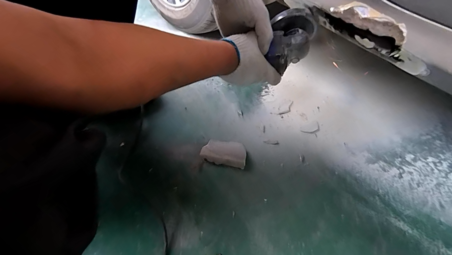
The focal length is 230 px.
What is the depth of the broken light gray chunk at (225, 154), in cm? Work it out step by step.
Opposite edges: (201, 149), (246, 157)
Physical size ≈ 10.6 cm
Size in the image = √((246 − 201)² + (157 − 149)²) = 46 px
Depth = focal length × physical size ÷ size in the image = 230 × 10.6 ÷ 46 = 53.0 cm
